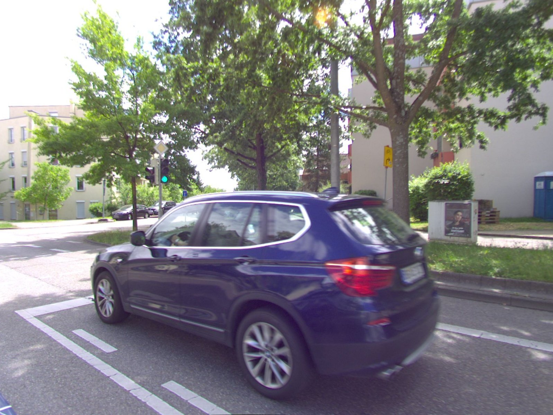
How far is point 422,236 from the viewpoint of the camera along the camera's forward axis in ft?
7.18

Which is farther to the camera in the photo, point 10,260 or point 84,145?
point 84,145

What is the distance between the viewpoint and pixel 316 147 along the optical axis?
67.1 feet

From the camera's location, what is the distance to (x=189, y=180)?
19.6 metres

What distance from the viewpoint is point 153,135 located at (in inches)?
646

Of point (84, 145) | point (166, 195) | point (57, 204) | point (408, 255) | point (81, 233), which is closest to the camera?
point (408, 255)

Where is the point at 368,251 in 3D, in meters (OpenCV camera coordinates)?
(1.00, 0.47, 3.89)

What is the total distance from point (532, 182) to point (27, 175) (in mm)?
45016

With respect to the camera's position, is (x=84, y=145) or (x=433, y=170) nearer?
(x=84, y=145)

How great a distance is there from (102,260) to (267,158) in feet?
55.9

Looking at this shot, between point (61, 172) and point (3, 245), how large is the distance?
69.3ft

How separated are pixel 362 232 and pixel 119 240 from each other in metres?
15.5

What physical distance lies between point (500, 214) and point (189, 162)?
51.3ft

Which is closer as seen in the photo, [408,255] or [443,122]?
[408,255]

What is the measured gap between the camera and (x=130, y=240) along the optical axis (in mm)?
15507

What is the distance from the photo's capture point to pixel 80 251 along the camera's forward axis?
41.5 ft

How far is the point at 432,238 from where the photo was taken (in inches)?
84.2

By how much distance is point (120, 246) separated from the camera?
44.1 ft

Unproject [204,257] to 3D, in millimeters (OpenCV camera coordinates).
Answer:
(-2099, 1429, 9913)

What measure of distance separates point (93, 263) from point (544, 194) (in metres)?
18.6

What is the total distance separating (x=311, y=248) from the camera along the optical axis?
439cm

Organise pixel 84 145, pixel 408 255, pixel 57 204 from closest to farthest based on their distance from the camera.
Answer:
pixel 408 255, pixel 84 145, pixel 57 204

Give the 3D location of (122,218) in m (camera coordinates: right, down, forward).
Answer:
(-14.69, 0.99, 31.87)
